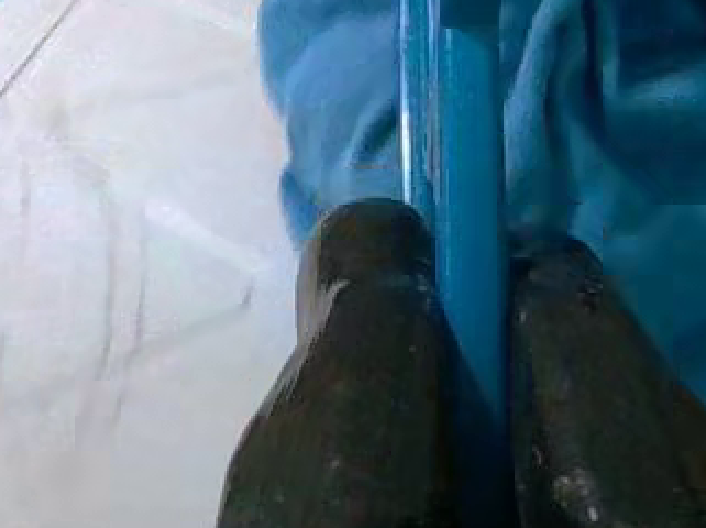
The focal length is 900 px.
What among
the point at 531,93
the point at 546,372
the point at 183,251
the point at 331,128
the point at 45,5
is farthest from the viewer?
the point at 45,5

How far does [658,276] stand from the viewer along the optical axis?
0.171m

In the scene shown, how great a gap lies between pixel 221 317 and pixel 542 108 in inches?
3.62

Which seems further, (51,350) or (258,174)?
(258,174)

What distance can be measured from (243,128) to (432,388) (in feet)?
0.768

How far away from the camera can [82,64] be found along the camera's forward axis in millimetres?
320

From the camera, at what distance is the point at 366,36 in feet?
0.624

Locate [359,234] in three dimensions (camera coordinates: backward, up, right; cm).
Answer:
(-8.7, 0.3, 0.1)

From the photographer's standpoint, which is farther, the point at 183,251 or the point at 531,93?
the point at 183,251

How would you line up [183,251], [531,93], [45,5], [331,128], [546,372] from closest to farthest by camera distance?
[546,372]
[531,93]
[331,128]
[183,251]
[45,5]

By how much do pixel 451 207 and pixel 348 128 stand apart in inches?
4.17

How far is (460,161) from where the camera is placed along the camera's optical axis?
3.24 inches

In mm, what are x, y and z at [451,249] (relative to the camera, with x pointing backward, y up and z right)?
(-79, 1, 9)

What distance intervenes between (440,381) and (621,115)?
115mm

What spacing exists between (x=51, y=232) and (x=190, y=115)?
78 millimetres

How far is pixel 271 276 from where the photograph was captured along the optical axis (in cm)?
22.5

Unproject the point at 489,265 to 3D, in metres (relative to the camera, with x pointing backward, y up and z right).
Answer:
(-0.078, 0.000, 0.012)

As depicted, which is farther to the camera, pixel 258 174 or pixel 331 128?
pixel 258 174

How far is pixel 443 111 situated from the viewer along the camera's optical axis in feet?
0.280

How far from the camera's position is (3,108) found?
287mm

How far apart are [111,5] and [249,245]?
18.5 cm

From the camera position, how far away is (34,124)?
28.1 cm

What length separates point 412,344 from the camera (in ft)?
0.227
